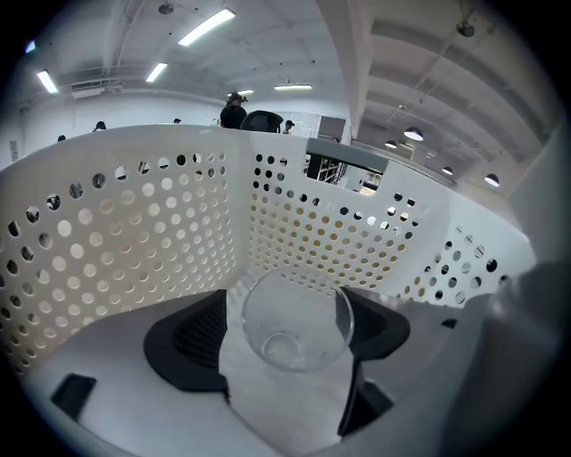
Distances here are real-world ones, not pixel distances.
[INFO] the spot at (202, 111) distance from the spot at (263, 116): 5.81 m.
[INFO] depth at the spot at (263, 116): 0.66 m.
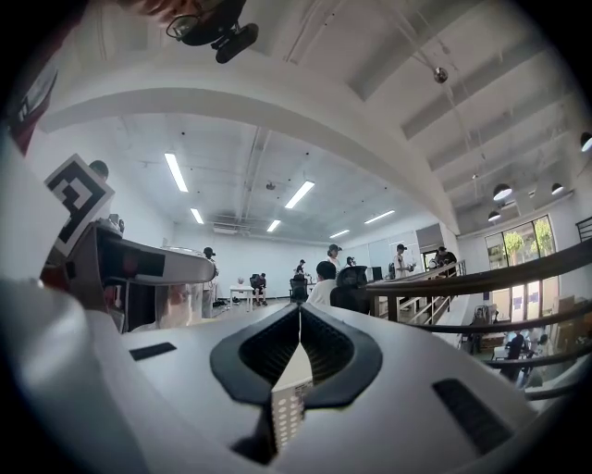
[INFO] the spot at (334, 214) distance from the spot at (222, 159): 4.58 m.
[INFO] depth at the spot at (292, 142): 2.55 m.
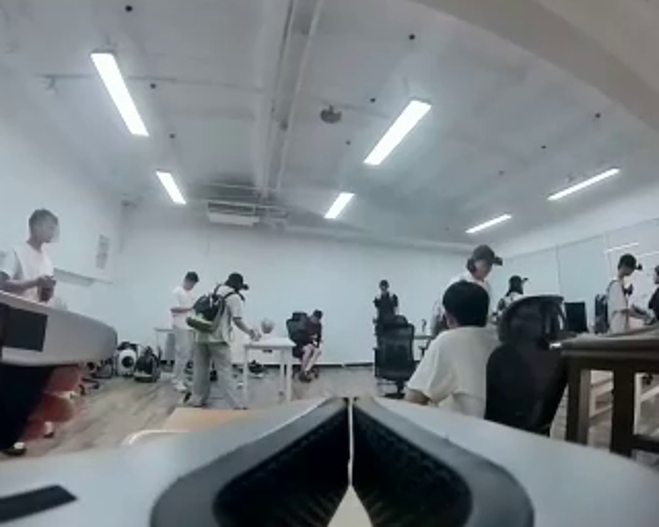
[INFO] the spot at (612, 143) distance from the spot at (141, 377): 7.85 m.
[INFO] depth at the spot at (141, 377): 4.01 m.
